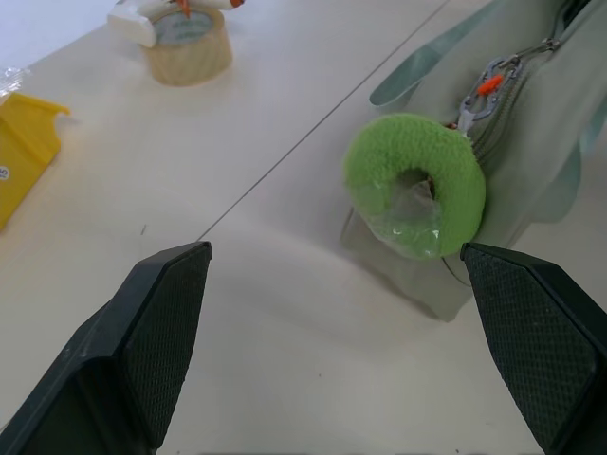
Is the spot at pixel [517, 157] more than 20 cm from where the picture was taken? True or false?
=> False.
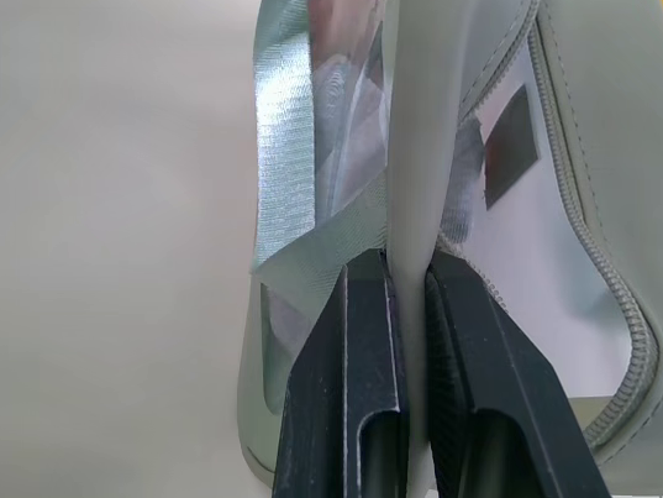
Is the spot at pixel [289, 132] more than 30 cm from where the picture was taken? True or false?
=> False.
